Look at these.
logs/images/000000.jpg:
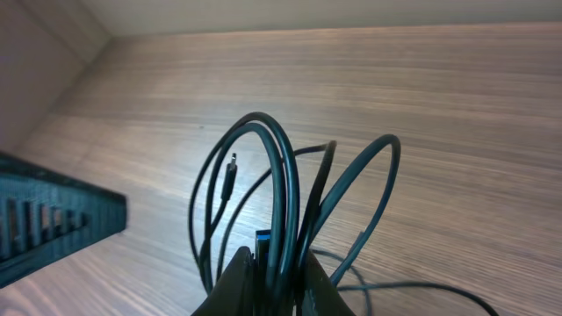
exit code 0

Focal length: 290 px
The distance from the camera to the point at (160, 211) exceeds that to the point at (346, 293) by 13.3 centimeters.
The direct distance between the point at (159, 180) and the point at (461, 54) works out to 48.9 centimeters.
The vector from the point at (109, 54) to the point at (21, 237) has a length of 80.4 centimeters.
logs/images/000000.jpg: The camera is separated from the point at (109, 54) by 76.6 centimeters.
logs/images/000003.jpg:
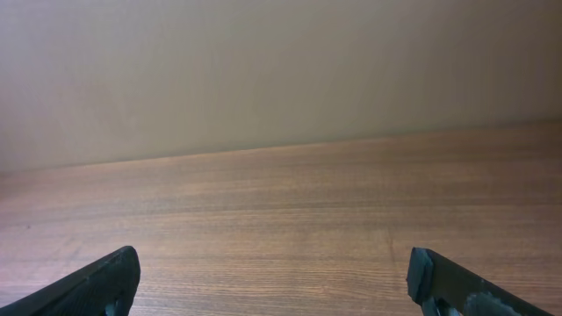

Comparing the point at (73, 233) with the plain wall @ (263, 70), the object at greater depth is the plain wall @ (263, 70).
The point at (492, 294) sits 6.4 centimeters from the camera.
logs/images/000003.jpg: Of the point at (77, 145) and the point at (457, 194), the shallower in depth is the point at (457, 194).
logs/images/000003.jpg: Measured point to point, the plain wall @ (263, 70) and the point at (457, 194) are 40.5 centimeters apart.
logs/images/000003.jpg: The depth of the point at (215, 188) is 51.9 centimeters.
